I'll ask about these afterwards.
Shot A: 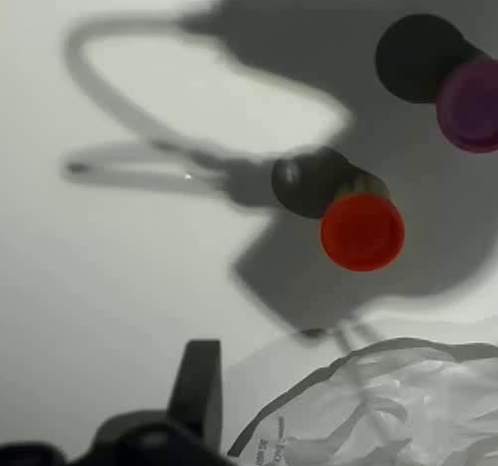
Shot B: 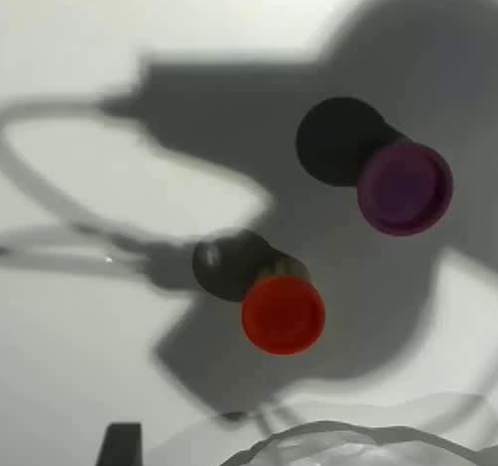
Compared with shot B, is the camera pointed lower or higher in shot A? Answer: lower
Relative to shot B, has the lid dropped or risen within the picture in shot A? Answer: risen
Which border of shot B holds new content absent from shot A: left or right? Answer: right
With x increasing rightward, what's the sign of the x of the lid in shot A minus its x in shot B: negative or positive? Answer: positive
